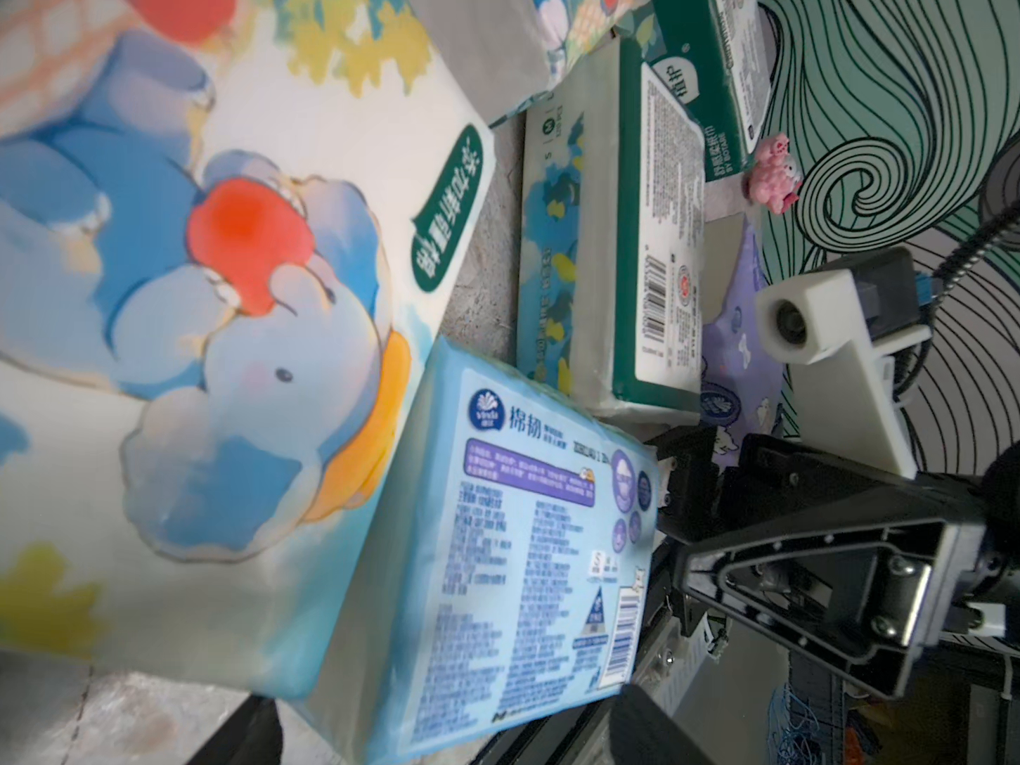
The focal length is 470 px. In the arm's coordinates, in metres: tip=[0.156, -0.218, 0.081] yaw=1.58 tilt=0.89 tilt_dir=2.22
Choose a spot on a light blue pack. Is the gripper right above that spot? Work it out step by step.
Light blue pack: at (486, 631)
Spot straight below the gripper: (399, 672)
Error right in the image ≈ 0.028 m
Error up in the image ≈ 0.002 m
Image right, in the arm's axes = (cos(yaw), sin(yaw)) = (cos(1.58), sin(1.58)) = (-0.009, 1.000)
Image up, in the arm's axes = (-sin(yaw), cos(yaw)) = (-1.000, -0.009)
Move = error right × image right + error up × image up = 0.028 × (-0.009, 1.000) + 0.002 × (-1.000, -0.009) = (-0.002, 0.028) m
Goal = tip + move = (0.156, -0.218) + (-0.002, 0.028) = (0.154, -0.190) m
Length of the move = √((-0.002)² + 0.028²) = 0.028 m
Lined up (within 0.02 m)? 0.028 ≥ 0.02, so no
